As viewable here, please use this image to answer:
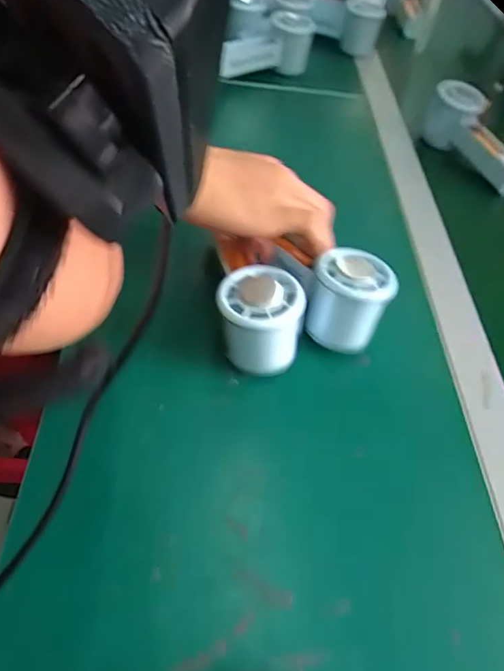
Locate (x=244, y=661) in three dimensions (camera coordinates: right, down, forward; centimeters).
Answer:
(-0.4, 16.9, 22.5)

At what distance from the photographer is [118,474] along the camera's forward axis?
26.9 cm

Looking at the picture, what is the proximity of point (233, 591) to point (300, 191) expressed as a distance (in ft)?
0.860

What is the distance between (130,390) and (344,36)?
25.25 inches

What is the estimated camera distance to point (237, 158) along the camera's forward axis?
31.1 centimetres

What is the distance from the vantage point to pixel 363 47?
26.75 inches

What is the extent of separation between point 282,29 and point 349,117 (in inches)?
5.59

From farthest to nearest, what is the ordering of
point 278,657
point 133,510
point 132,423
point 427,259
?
point 427,259
point 132,423
point 133,510
point 278,657

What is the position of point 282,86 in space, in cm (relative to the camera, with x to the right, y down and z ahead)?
(4.3, -33.9, 60.7)

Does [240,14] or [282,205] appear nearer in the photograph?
[282,205]

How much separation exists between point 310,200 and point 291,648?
11.15 inches

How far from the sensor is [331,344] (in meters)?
0.331

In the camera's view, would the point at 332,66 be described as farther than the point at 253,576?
Yes

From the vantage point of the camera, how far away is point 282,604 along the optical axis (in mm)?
239

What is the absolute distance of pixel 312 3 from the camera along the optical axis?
0.637 meters

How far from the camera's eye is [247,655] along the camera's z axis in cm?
22.6

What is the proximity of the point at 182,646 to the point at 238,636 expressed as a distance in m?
0.029

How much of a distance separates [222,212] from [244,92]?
0.404 m

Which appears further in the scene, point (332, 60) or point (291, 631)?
point (332, 60)

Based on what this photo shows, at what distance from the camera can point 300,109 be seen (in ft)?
2.007

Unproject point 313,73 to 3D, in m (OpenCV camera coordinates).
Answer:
(0.083, -0.350, 0.596)

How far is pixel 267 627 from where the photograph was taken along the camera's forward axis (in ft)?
0.765

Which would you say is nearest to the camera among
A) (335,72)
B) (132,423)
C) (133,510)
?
(133,510)
